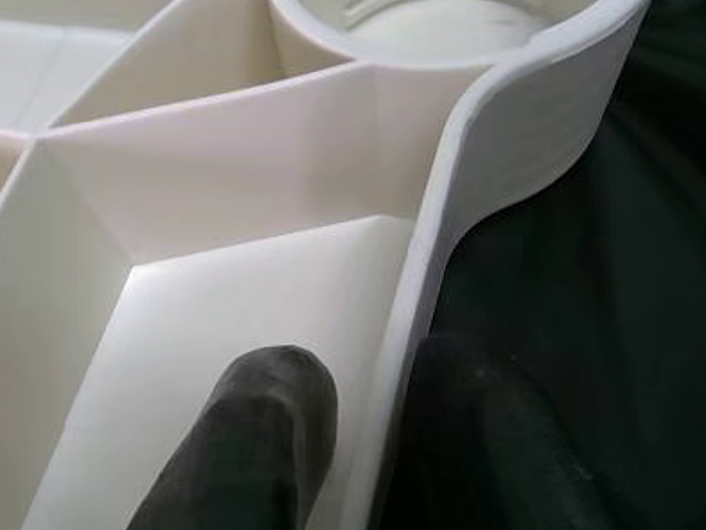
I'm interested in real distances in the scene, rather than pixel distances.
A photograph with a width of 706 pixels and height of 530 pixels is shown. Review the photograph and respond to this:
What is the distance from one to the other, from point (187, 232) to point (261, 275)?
17mm

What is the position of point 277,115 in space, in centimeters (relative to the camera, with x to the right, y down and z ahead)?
(-1.2, -2.3, 11.7)

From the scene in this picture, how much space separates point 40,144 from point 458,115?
6.8 centimetres

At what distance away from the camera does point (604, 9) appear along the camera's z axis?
117 mm

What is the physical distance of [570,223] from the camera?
4.90 inches

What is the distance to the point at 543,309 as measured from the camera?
11.9 cm

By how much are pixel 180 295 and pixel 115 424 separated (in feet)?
0.09

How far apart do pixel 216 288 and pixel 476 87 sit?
63mm

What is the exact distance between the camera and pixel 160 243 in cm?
14.4

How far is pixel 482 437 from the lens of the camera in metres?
0.07

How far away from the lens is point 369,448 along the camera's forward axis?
0.269ft

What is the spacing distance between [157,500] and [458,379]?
0.03 m

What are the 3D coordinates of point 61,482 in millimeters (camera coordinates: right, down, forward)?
(-53, 39, 125)

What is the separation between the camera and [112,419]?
0.13 metres

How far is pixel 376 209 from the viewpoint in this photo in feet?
0.44

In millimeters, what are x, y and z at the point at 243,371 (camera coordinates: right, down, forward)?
(-13, 13, 86)

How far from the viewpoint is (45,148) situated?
120 millimetres

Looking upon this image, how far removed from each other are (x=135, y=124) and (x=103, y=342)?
4.7 cm
